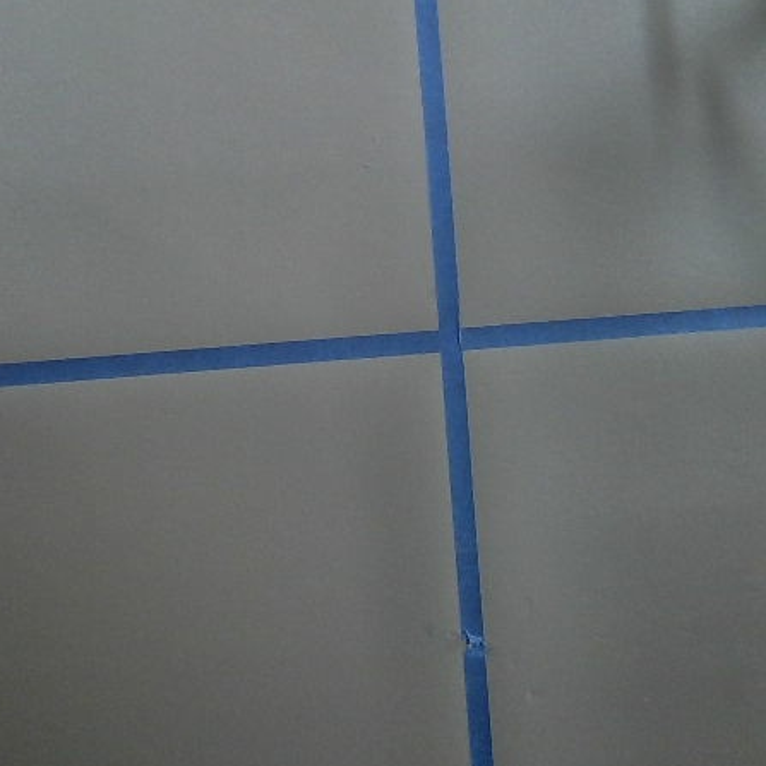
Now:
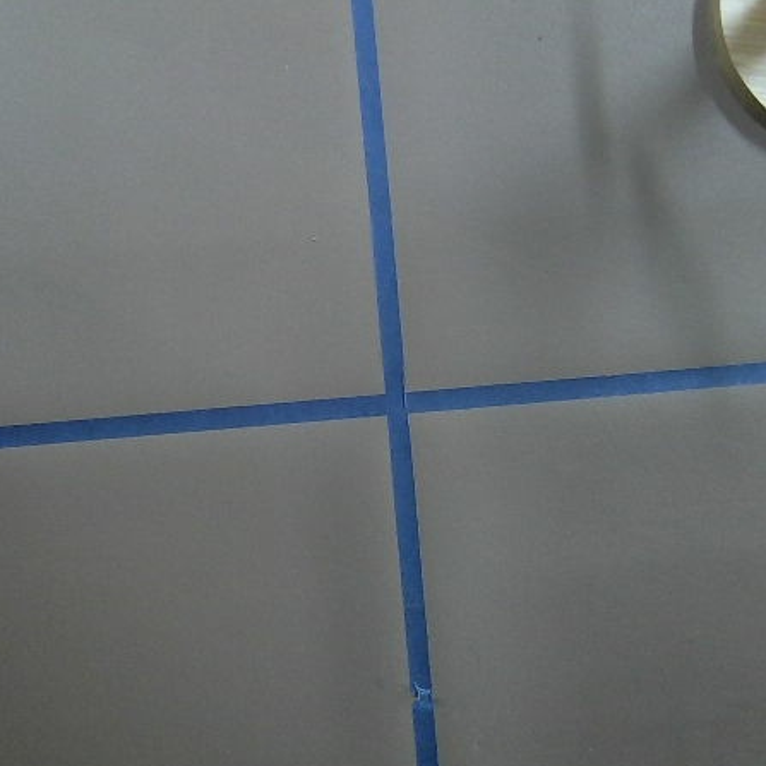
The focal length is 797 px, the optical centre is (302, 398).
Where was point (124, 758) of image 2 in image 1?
[164, 705]
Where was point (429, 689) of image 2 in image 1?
[481, 637]
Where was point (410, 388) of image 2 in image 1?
[465, 323]
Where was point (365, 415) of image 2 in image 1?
[418, 352]
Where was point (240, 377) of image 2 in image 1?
[287, 311]
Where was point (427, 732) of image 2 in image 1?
[479, 681]
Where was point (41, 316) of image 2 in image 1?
[78, 245]
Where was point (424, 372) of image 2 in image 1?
[480, 307]
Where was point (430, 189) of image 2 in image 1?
[489, 112]
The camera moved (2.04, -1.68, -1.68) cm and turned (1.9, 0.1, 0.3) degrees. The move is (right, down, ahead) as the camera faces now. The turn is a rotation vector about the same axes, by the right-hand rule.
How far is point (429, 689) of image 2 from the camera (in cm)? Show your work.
Match in image 1: (481, 637)
Lens distortion: small
With the camera's turn undone = (481, 637) rotated by (-1.9, -0.1, -0.3) degrees = (483, 665)
Shift in x = 483 − 429 = 54 px
Pixels from centre = 483 − 302 = 181 px
Depth = (focal length × move right − pixels from centre × move ahead) ÷ shift = (797 × 2.04 − 181 × (-1.68)) ÷ 54 = (1625.88 − (-304.08)) ÷ 54 = 1929.96 ÷ 54 = 35.7 cm
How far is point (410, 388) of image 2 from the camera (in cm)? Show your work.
Match in image 1: (465, 323)
Lens distortion: small
With the camera's turn undone = (465, 323) rotated by (-1.9, -0.1, -0.3) degrees = (463, 349)
Shift in x = 463 − 410 = 53 px
Pixels from centre = 463 − 302 = 161 px
Depth = (focal length × move right − pixels from centre × move ahead) ÷ shift = (797 × 2.04 − 161 × (-1.68)) ÷ 53 = (1625.88 − (-270.48)) ÷ 53 = 1896.36 ÷ 53 = 35.8 cm
